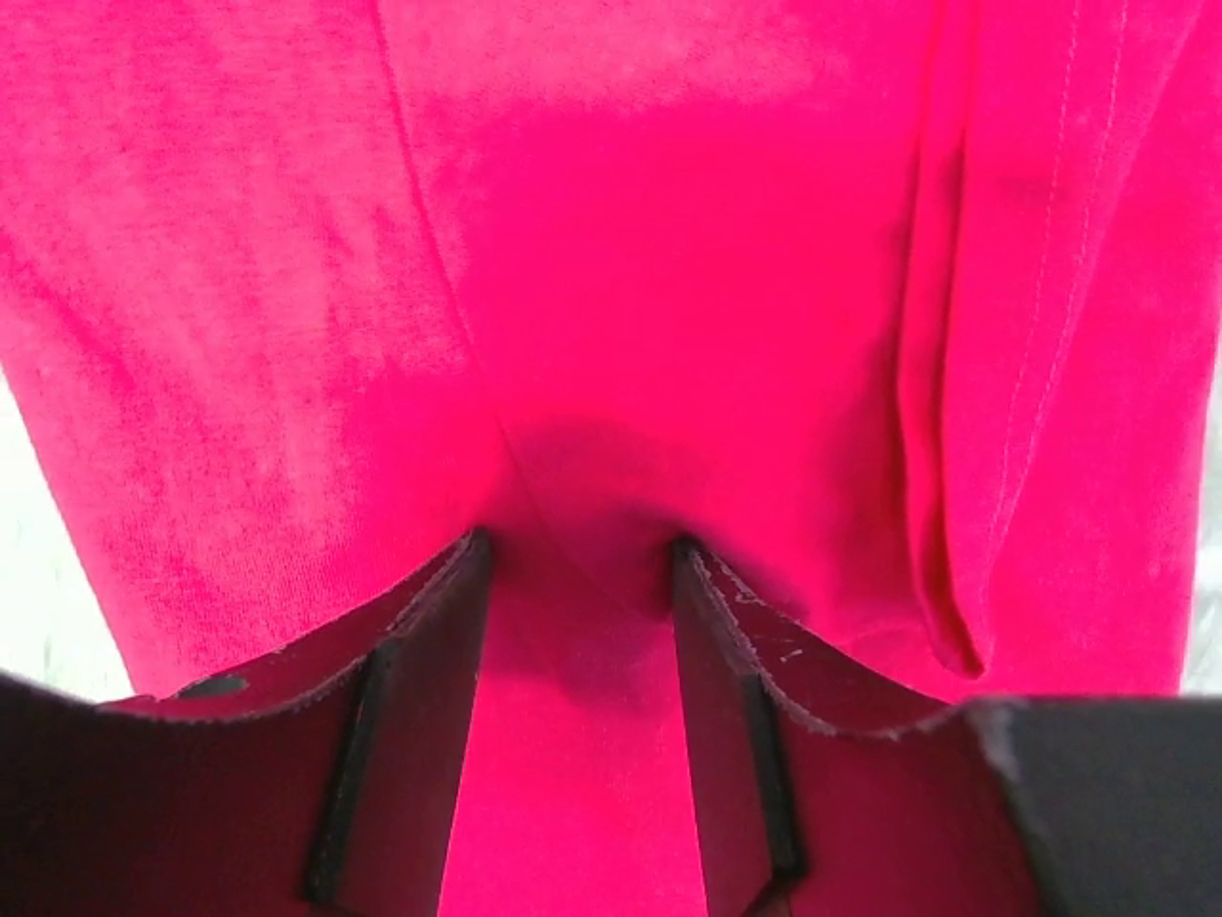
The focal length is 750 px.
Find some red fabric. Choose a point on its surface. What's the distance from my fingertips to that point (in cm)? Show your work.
Where the fingertips would meet: pixel (578, 552), depth ≈ 14.9 cm
Red fabric: pixel (833, 291), depth ≈ 13.9 cm
Ahead = object depth - fingertip depth = 13.9 - 14.9 = -1.0 cm
Right of the fingertips ≈ 4.8 cm
Down from the fingertips ≈ -5.0 cm
Total distance = sqrt(ahead^2 + right^2 + down^2) = sqrt((-1.0)^2 + 4.8^2 + (-5.0)^2) = 7.0 cm
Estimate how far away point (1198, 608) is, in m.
0.176
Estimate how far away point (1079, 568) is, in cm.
15.4
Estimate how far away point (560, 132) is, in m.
0.128
